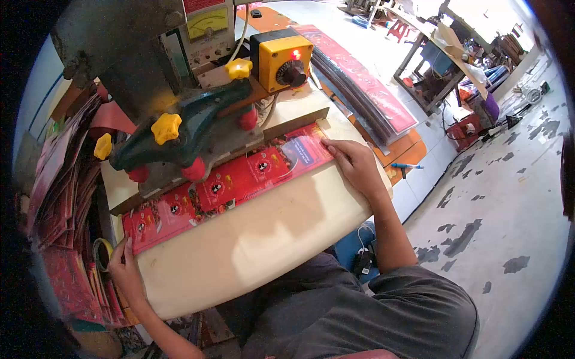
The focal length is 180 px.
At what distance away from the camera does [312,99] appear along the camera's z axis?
0.470 metres

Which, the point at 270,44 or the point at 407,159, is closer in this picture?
the point at 270,44

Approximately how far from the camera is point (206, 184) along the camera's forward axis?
349mm

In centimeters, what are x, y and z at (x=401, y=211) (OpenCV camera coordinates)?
(88.3, 30.0, 131.4)

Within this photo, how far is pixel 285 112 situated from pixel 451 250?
0.836 meters

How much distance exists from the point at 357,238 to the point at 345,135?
46.1 centimetres

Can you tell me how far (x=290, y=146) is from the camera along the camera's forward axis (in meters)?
0.405

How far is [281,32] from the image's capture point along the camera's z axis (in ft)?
0.688

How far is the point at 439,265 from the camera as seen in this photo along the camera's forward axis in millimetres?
497

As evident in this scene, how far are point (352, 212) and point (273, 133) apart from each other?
0.248 m

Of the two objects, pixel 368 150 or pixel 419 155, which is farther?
pixel 419 155

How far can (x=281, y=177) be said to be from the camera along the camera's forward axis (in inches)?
14.75

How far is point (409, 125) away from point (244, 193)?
446 millimetres

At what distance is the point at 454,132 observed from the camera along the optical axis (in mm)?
1698

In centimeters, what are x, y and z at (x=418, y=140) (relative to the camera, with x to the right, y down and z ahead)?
(40.2, -11.2, 48.9)

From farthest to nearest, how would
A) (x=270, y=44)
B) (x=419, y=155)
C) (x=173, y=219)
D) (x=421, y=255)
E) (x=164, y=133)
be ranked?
(x=421, y=255) > (x=419, y=155) > (x=173, y=219) > (x=270, y=44) > (x=164, y=133)

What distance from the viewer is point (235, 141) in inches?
11.77

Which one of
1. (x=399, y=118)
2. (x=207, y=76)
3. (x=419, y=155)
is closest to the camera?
(x=207, y=76)

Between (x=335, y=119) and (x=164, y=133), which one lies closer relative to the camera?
(x=164, y=133)

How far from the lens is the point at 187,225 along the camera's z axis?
31.2 cm

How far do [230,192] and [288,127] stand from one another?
198 mm

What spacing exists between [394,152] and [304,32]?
1.726 feet

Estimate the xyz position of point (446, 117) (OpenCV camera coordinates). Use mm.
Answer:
(2314, -868, 1977)
